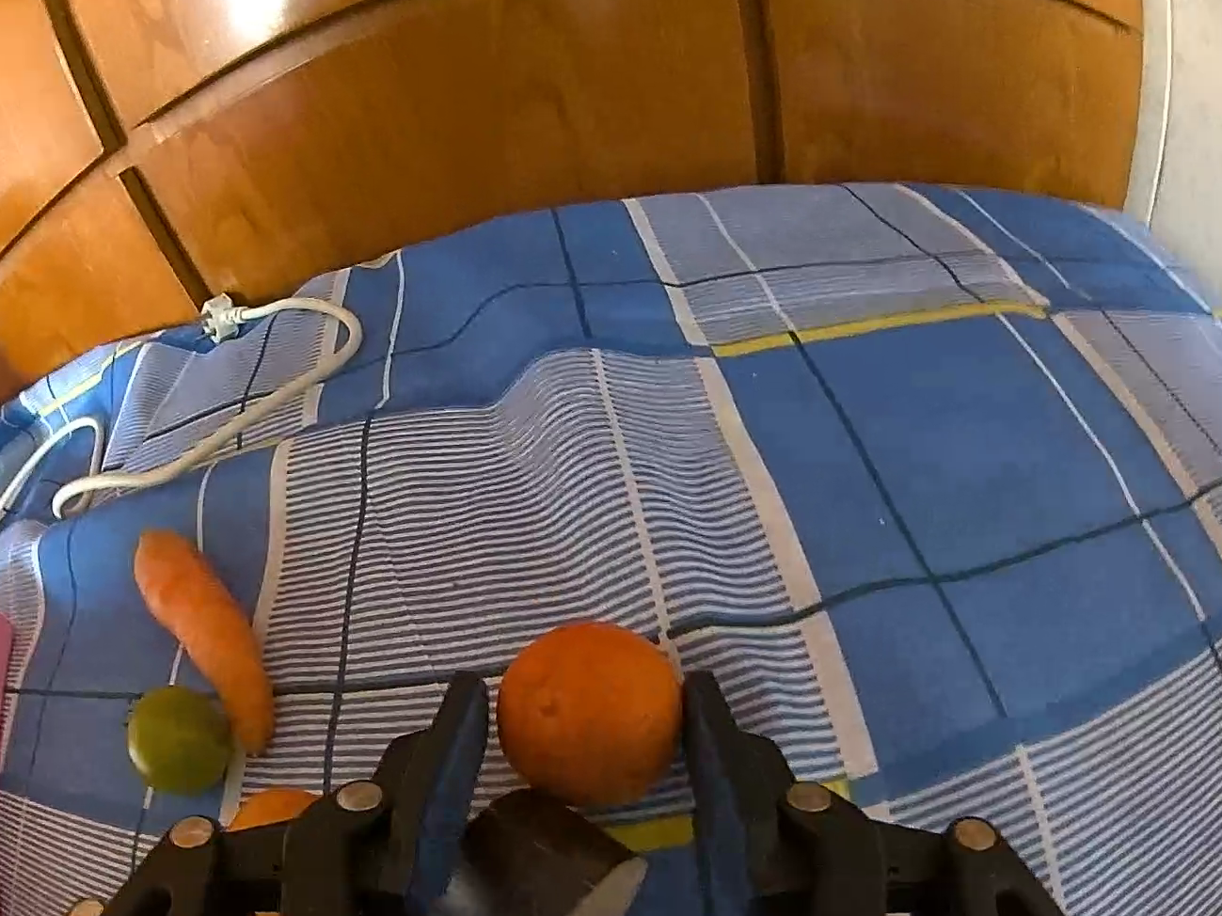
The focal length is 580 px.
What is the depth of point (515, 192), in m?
0.302
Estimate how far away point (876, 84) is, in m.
0.244
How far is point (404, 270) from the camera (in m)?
0.288
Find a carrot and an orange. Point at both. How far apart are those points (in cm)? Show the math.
Carrot: at (179, 586), depth ~ 15.9 cm
Orange: at (586, 704), depth ~ 10.4 cm
Offset across the image ~ 13.6 cm
Depth offset = 15.9 - 10.4 = 5.5 cm
Total distance = sqrt(offset across the image**2 + depth offset**2) = sqrt(13.6**2 + 5.5**2) = 14.7 cm
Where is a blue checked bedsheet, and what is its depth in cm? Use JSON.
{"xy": [989, 517], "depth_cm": 13.9}
